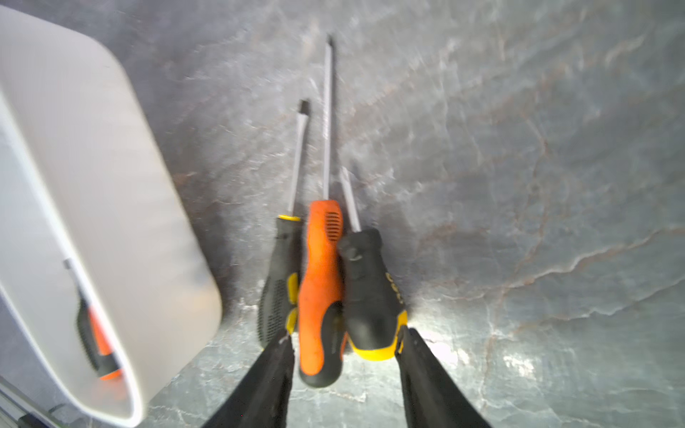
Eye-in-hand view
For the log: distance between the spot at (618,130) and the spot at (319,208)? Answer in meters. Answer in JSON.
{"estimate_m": 0.144}
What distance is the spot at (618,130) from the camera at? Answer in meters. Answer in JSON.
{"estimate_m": 0.105}
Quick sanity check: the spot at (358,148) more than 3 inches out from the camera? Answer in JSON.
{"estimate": true}
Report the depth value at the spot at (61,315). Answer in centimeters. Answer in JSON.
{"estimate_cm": 19.5}
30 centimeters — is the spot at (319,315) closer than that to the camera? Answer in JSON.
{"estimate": true}
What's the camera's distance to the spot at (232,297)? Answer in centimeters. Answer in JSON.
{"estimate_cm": 19.8}
